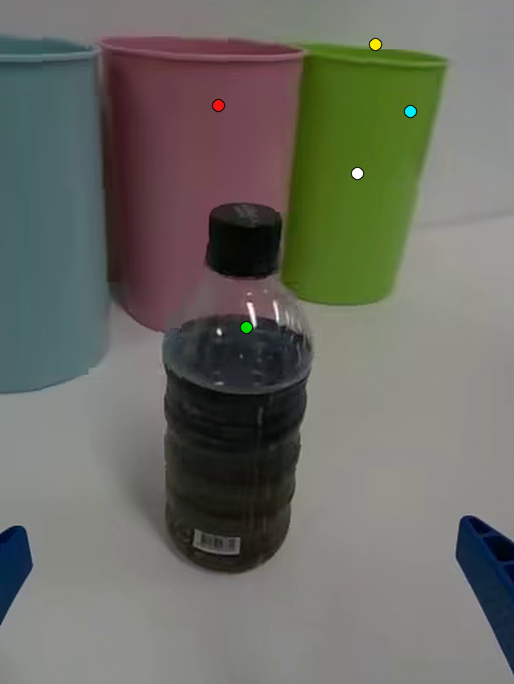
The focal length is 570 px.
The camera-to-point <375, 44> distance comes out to 24.8 inches.
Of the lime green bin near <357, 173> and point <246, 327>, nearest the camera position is point <246, 327>.
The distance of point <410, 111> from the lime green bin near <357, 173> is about 2.6 inches.
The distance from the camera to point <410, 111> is 19.6 inches.
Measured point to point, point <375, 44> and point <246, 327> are 20.4 inches apart.
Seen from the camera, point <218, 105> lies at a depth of 16.2 inches.
